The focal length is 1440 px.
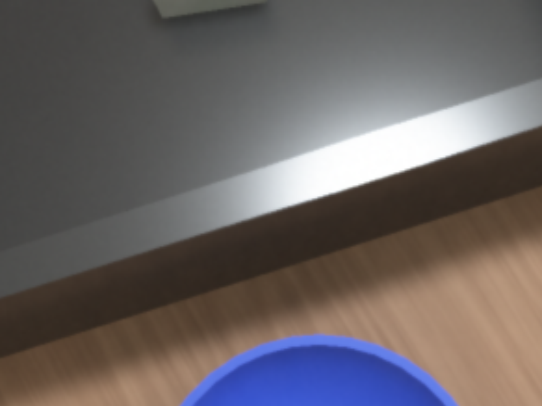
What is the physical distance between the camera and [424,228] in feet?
1.508

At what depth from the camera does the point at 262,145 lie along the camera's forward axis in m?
0.469

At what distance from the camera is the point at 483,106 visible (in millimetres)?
389

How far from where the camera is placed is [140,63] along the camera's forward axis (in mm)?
480

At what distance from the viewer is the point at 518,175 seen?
0.434 metres

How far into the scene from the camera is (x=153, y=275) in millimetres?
419

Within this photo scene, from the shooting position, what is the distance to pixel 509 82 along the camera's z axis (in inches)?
18.28

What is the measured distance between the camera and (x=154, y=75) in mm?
479
